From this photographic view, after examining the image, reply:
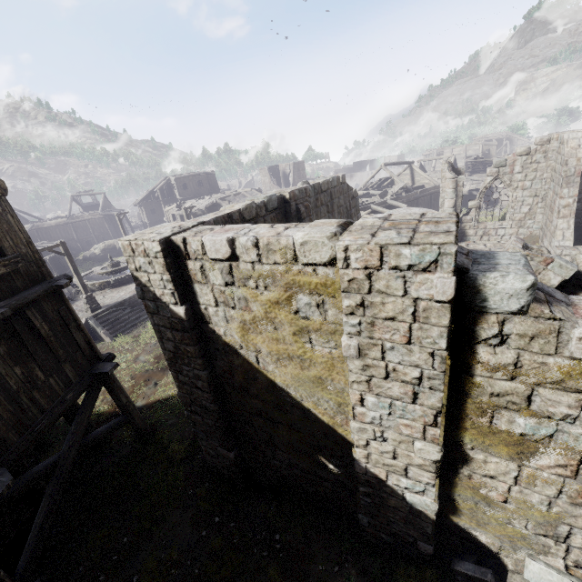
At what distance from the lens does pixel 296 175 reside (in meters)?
51.5

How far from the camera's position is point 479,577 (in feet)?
15.9

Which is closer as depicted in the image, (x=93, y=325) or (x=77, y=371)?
(x=77, y=371)

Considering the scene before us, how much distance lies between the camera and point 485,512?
185 inches

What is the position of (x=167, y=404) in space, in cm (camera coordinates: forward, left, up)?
(1294, 548, -503)

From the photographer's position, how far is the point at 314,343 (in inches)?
192

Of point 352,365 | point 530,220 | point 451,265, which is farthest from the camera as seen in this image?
point 530,220

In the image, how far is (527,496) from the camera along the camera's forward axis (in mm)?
4254

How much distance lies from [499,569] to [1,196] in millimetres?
12651

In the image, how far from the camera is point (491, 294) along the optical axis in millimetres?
3264

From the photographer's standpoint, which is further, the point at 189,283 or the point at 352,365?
the point at 189,283

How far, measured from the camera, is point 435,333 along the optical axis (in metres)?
3.46

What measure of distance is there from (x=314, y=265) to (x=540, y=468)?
415cm

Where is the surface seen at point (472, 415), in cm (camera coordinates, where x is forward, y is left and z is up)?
(403, -251, -172)

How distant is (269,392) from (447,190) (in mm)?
18984

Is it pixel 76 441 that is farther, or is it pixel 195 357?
pixel 76 441

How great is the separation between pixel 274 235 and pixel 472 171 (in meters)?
51.5

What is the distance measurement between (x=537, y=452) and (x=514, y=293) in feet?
7.92

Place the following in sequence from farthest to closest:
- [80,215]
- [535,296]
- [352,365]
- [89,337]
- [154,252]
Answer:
[80,215]
[89,337]
[154,252]
[352,365]
[535,296]

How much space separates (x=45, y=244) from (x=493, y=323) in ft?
161

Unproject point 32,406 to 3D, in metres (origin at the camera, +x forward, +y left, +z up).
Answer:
(6.89, 6.13, -2.72)

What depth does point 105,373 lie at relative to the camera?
854 centimetres

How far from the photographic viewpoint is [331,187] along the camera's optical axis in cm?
1263
